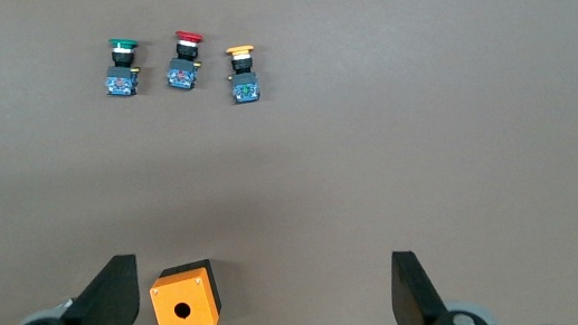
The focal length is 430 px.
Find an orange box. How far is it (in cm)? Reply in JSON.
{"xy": [183, 299], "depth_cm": 57.6}
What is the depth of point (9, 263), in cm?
63.3
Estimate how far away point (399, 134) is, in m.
0.633
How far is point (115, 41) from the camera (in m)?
0.592
